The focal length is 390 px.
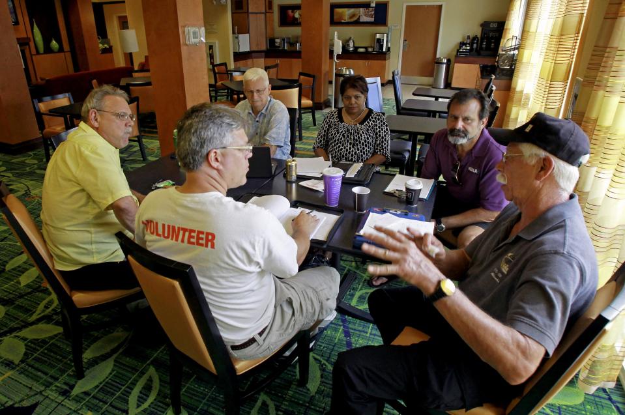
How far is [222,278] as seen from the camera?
1.29 metres

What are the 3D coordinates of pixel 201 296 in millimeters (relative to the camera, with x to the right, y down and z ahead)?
(-349, 277, 1222)

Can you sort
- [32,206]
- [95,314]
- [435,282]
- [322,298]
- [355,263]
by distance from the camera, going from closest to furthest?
[435,282] < [322,298] < [95,314] < [355,263] < [32,206]

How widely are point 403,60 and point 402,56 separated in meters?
0.12

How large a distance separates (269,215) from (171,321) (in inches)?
20.9

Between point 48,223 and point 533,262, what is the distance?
6.75 ft

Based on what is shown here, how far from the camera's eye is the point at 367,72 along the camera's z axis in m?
10.2

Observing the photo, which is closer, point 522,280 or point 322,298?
point 522,280

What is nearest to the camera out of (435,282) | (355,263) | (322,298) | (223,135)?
(435,282)

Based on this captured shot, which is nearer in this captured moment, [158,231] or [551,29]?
[158,231]

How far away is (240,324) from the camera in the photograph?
4.67ft

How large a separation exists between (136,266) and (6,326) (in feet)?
5.48

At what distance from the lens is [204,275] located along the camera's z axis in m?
1.28

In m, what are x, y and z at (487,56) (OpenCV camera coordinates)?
(4.21, -3.63, 9.38)

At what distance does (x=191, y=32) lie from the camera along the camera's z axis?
4066mm

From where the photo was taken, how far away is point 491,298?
4.27 ft

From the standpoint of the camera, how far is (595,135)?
174 centimetres

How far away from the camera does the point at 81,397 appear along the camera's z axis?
1886 mm

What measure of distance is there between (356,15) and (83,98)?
7.69 m

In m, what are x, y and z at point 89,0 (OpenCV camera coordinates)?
(-5.15, -4.77, 9.02)

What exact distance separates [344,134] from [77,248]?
1922mm

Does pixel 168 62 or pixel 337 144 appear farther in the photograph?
pixel 168 62

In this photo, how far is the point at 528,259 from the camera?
47.1 inches
